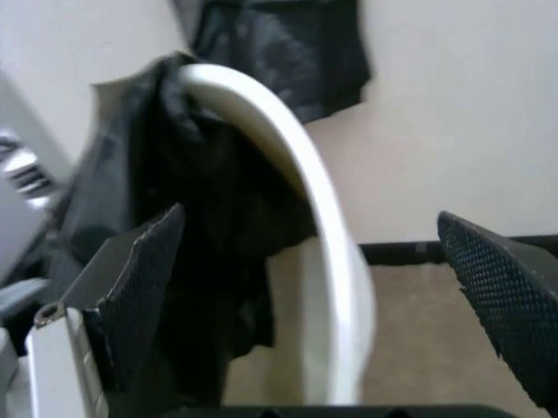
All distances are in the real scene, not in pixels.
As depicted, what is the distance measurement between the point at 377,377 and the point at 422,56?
437 millimetres

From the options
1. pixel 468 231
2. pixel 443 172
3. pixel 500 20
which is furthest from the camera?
pixel 443 172

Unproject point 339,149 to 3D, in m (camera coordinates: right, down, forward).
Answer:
(0.111, -0.084, 0.545)

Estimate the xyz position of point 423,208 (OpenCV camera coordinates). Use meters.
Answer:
(0.283, -0.001, 0.578)

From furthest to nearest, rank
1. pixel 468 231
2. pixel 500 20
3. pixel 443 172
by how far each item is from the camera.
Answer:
pixel 443 172 → pixel 500 20 → pixel 468 231

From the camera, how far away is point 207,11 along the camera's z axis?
0.378 m

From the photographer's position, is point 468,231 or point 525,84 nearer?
point 468,231

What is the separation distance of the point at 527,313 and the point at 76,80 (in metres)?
0.736

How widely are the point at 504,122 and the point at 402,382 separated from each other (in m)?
0.377

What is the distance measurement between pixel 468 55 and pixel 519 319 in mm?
425

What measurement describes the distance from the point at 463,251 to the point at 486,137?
46.2 centimetres

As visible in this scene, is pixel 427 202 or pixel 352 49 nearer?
pixel 352 49

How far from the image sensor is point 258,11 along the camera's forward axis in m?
0.359

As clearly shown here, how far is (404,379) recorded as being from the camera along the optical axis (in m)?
0.552

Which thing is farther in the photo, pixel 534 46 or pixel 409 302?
pixel 409 302

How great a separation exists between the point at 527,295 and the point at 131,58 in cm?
60.7

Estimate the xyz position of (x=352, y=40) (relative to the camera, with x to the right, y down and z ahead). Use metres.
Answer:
(0.099, -0.172, 0.398)

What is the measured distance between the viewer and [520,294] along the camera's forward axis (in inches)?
3.07

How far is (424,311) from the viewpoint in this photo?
60.8 centimetres

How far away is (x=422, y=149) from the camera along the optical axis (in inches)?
19.89

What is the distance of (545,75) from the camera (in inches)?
15.76

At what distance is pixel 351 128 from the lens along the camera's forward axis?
515 millimetres

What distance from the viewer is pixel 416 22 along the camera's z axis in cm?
39.9
